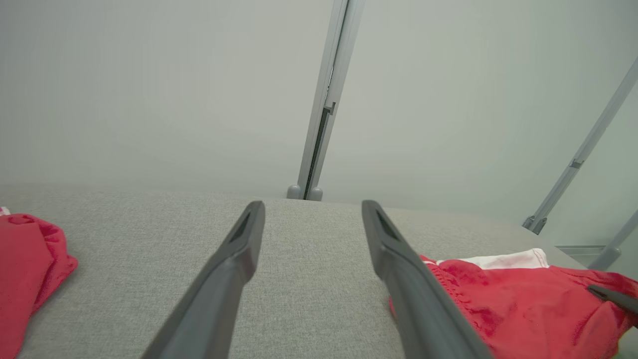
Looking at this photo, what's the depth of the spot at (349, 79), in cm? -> Close to 63.3 centimeters.
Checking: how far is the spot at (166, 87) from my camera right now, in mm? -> Somewhere near 553 millimeters.
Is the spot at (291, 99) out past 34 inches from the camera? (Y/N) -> N
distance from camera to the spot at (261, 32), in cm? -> Depth: 54.3 centimeters.
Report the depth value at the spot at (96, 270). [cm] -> The spot at (96, 270) sits about 21.7 centimeters away.
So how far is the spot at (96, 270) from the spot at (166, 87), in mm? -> 482 millimeters or so.
